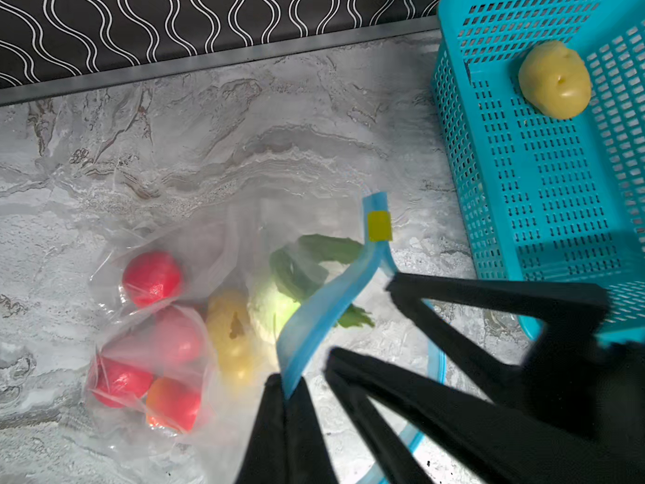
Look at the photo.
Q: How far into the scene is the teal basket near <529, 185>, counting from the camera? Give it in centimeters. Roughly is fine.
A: 42 cm
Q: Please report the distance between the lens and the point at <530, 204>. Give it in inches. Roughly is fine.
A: 17 in
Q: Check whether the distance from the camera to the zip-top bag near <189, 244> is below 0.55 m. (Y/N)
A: Y
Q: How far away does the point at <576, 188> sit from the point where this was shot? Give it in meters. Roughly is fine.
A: 0.43 m
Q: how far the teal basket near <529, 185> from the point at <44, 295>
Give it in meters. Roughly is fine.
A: 0.60 m
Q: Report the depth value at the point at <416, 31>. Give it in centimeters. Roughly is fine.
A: 46 cm
